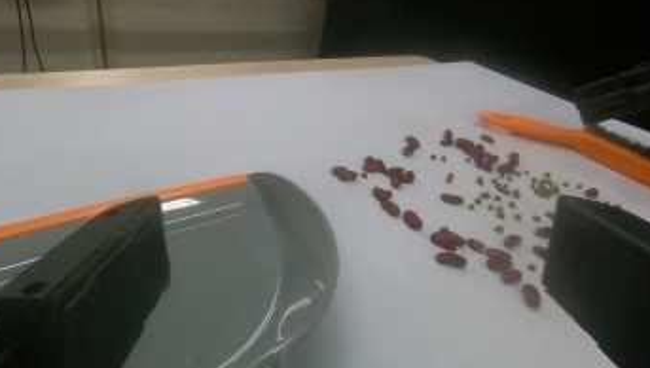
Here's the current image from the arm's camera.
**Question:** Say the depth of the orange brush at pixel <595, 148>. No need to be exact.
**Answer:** 42 cm

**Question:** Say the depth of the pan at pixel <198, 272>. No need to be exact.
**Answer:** 20 cm

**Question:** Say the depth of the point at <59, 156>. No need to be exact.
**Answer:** 27 cm

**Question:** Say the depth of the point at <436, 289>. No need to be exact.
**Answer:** 22 cm

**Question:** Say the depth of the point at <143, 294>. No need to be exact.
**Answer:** 8 cm

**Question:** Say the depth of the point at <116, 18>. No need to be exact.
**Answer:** 132 cm

